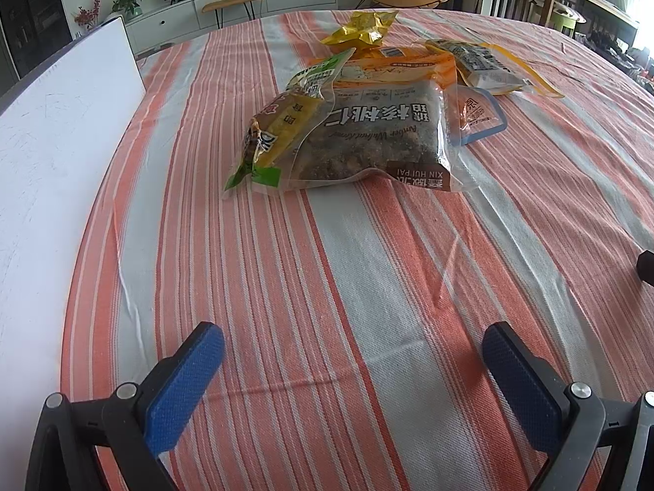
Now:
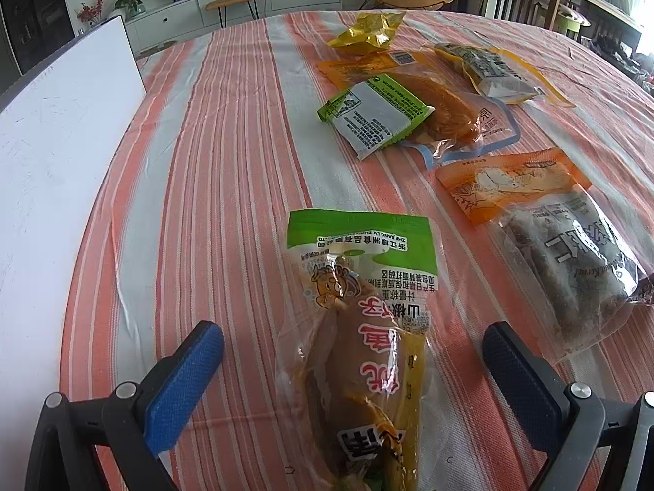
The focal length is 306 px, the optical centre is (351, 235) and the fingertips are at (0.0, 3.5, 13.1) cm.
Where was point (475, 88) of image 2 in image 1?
[464, 80]
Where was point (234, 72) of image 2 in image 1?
[231, 70]
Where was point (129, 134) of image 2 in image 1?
[129, 131]
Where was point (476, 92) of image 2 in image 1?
[465, 84]
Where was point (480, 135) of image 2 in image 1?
[467, 123]
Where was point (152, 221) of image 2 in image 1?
[152, 212]
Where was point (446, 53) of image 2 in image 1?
[436, 49]
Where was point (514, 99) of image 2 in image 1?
[502, 90]
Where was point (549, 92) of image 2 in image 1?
[538, 84]
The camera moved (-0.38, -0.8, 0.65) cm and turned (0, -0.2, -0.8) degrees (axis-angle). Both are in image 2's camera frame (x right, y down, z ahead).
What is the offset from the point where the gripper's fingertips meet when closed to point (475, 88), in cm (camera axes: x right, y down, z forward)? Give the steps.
Match in image 1: (464, 80)
Lens distortion: too large to triangulate
Depth ≈ 19.6 cm
Right of the camera ≈ 9.3 cm
Down from the camera ≈ -11.1 cm
From the fingertips = (right, down, depth) - fingertips = (9.3, -11.1, 19.6) - (0.0, 3.5, 13.1) = (9.3, -14.6, 6.5) cm
Is that point where the fingertips would close? no
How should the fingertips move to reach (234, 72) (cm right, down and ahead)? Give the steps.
Match in image 1: (231, 70)
Lens distortion: too large to triangulate
Depth ≈ 24.9 cm
Right of the camera ≈ -11.3 cm
Down from the camera ≈ -15.8 cm
From the fingertips = (right, down, depth) - fingertips = (-11.3, -15.8, 24.9) - (0.0, 3.5, 13.1) = (-11.3, -19.3, 11.8) cm
Is that point where the fingertips would close? no
